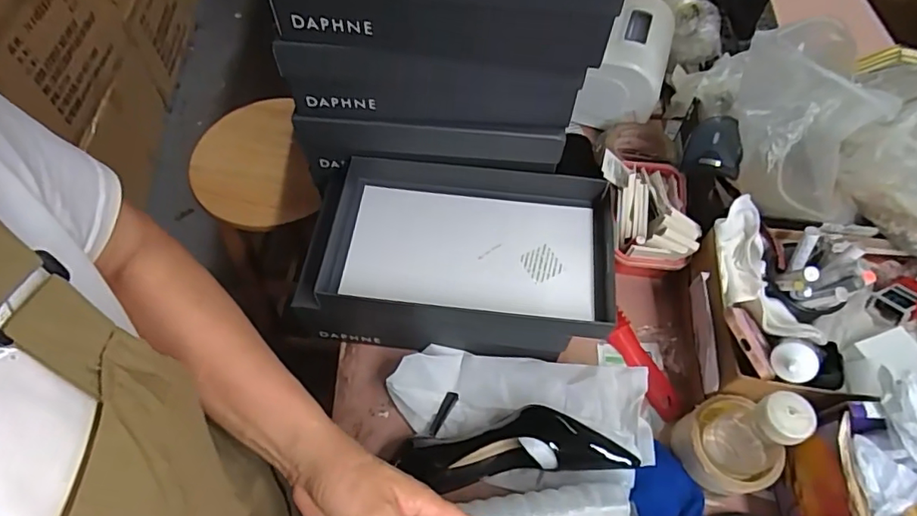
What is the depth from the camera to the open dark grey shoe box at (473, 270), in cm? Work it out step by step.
Edge pixels: (309, 246), (614, 274)
Real span across the line of sight ~ 35.9 cm
Apparent span = sqrt((614 - 309)**2 + (274 - 246)**2) = 306 px
Focal length ~ 540 px
Distance = focal length * real span / apparent span = 540 * 35.9 / 306 = 63.4 cm
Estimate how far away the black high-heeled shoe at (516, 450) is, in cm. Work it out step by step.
Edge pixels: (395, 465), (607, 437)
Real span across the line of sight ~ 22.3 cm
Apparent span = sqrt((607 - 395)**2 + (465 - 437)**2) = 214 px
Distance = focal length * real span / apparent span = 540 * 22.3 / 214 = 56.3 cm
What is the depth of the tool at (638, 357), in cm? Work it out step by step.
Edge pixels: (615, 326), (677, 417)
Real span across the line of sight ~ 13.0 cm
Apparent span = sqrt((677 - 615)**2 + (417 - 326)**2) = 110 px
Distance = focal length * real span / apparent span = 540 * 13.0 / 110 = 63.8 cm
